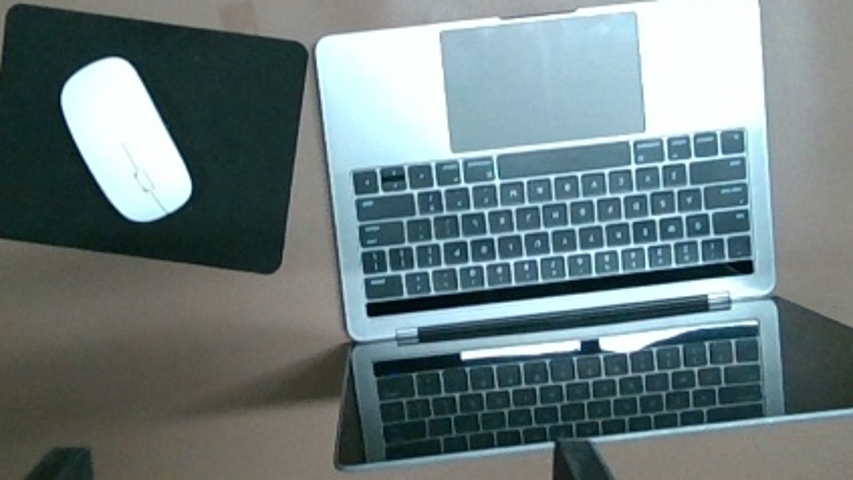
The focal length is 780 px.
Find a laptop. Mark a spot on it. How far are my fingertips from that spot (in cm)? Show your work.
Where the fingertips would meet: pixel (328, 461), depth ≈ 16.4 cm
Laptop: pixel (553, 178), depth ≈ 53.7 cm
Ahead = object depth - fingertip depth = 53.7 - 16.4 = 37.3 cm
Right of the fingertips ≈ 13.1 cm
Down from the fingertips ≈ -5.4 cm
Straight-line distance = √(ahead² + right² + down²) = √(37.3² + 13.1² + (-5.4)²) = 39.9 cm
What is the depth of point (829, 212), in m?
0.547
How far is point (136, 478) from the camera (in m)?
0.553
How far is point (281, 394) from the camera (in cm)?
55.1
